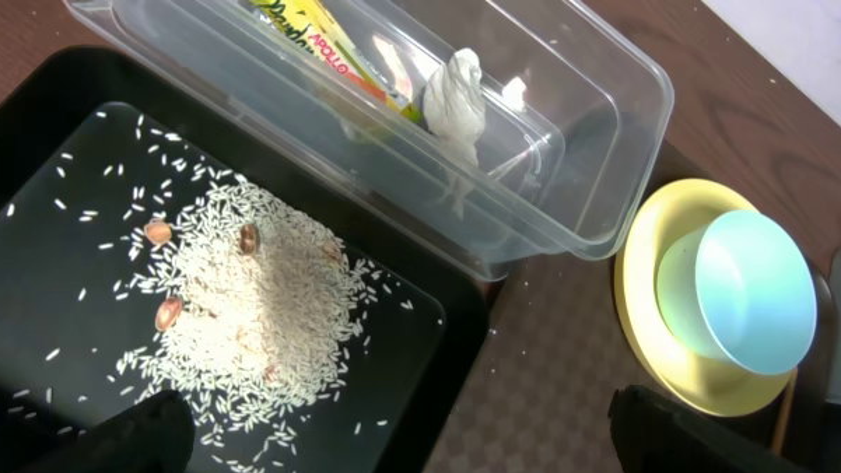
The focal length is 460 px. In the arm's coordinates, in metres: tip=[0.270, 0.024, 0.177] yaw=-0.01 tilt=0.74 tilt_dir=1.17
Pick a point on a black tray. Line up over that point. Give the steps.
Black tray: pixel (13, 286)
Where the gripper would land: (294, 376)
Gap right in the picture ≈ -0.148 m
Gap up in the picture ≈ 0.047 m
Picture right, in the arm's axes = (cos(yaw), sin(yaw)) = (cos(-0.01), sin(-0.01)) = (1.000, -0.010)
Picture up, in the arm's axes = (-sin(yaw), cos(yaw)) = (0.010, 1.000)
Move = gap right × picture right + gap up × picture up = -0.148 × (1.000, -0.010) + 0.047 × (0.010, 1.000) = (-0.148, 0.048) m
Target = tip + move = (0.270, 0.024) + (-0.148, 0.048) = (0.122, 0.072) m
Distance to move = √((-0.148)² + 0.048²) = 0.156 m
Lined up before moving (within 0.02 m)? 0.156 ≥ 0.02, so no
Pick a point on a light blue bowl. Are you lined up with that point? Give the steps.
Light blue bowl: pixel (735, 287)
Where the gripper would land: (294, 376)
Gap right in the picture ≈ 0.351 m
Gap up in the picture ≈ 0.070 m
Picture right, in the arm's axes = (cos(yaw), sin(yaw)) = (cos(-0.01), sin(-0.01)) = (1.000, -0.010)
Picture up, in the arm's axes = (-sin(yaw), cos(yaw)) = (0.010, 1.000)
Move = gap right × picture right + gap up × picture up = 0.351 × (1.000, -0.010) + 0.070 × (0.010, 1.000) = (0.352, 0.066) m
Target = tip + move = (0.270, 0.024) + (0.352, 0.066) = (0.622, 0.090) m
Distance to move = √(0.352² + 0.066²) = 0.358 m
Lined up (within 0.02 m)? 0.358 ≥ 0.02, so no
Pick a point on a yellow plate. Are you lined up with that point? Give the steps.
Yellow plate: pixel (728, 392)
Where the gripper would land: (294, 376)
Gap right in the picture ≈ 0.338 m
Gap up in the picture ≈ -0.015 m
Picture right, in the arm's axes = (cos(yaw), sin(yaw)) = (cos(-0.01), sin(-0.01)) = (1.000, -0.010)
Picture up, in the arm's axes = (-sin(yaw), cos(yaw)) = (0.010, 1.000)
Move = gap right × picture right + gap up × picture up = 0.338 × (1.000, -0.010) + (-0.015) × (0.010, 1.000) = (0.338, -0.018) m
Target = tip + move = (0.270, 0.024) + (0.338, -0.018) = (0.608, 0.006) m
Distance to move = √(0.338² + (-0.018)²) = 0.338 m
Lined up (within 0.02 m)? 0.338 ≥ 0.02, so no
